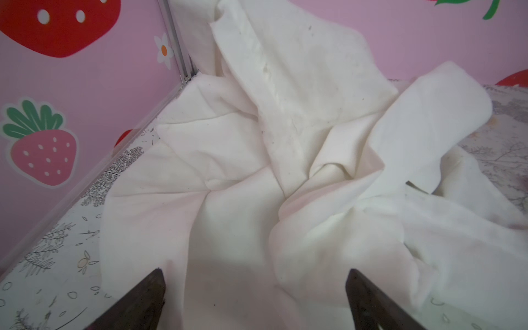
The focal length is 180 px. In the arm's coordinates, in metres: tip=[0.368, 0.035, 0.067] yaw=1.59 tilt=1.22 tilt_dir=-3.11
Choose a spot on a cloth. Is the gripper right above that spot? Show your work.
Cloth: pixel (286, 179)
Spot straight below the gripper: (259, 301)
Gap right in the picture ≈ 0.025 m
Gap up in the picture ≈ 0.068 m
Picture right, in the arm's axes = (cos(yaw), sin(yaw)) = (cos(1.59), sin(1.59)) = (-0.019, 1.000)
Picture up, in the arm's axes = (-sin(yaw), cos(yaw)) = (-1.000, -0.019)
Move = gap right × picture right + gap up × picture up = 0.025 × (-0.019, 1.000) + 0.068 × (-1.000, -0.019) = (-0.068, 0.024) m
Target = tip + move = (0.368, 0.035) + (-0.068, 0.024) = (0.300, 0.059) m
Distance to move = √((-0.068)² + 0.024²) = 0.072 m
Lined up (within 0.02 m)? 0.072 ≥ 0.02, so no
